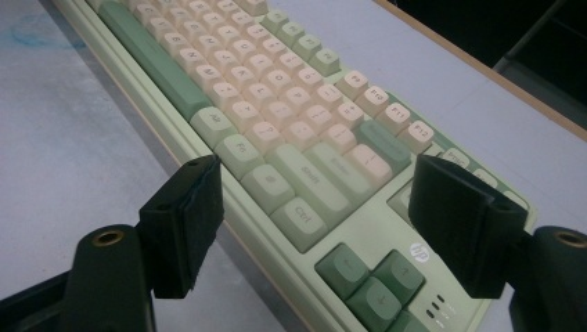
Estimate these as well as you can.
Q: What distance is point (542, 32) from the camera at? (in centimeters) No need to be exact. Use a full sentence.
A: The z-distance from the camera to point (542, 32) is 124 centimeters.
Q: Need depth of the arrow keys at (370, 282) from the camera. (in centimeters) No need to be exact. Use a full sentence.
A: The arrow keys at (370, 282) lies at roughly 13 centimeters from the camera.
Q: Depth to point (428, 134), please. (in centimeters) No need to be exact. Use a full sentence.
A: Point (428, 134) is at a depth of 19 centimeters.
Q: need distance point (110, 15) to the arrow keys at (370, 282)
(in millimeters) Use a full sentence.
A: The distance of point (110, 15) from the arrow keys at (370, 282) is about 225 millimeters.
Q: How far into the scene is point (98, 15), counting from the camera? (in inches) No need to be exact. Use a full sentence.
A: Relative to the camera, point (98, 15) sits at a depth of 8 inches.
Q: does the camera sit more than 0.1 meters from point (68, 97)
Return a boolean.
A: True
